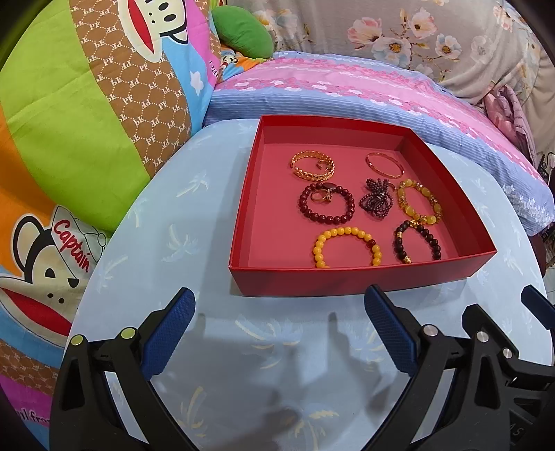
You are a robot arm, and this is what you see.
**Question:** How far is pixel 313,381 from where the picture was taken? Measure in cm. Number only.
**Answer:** 12.2

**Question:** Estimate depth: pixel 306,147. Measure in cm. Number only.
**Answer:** 30.2

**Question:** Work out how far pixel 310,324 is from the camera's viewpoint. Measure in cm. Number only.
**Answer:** 15.0

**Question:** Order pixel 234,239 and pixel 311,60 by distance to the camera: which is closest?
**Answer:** pixel 234,239

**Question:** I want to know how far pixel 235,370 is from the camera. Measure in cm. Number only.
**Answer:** 12.8

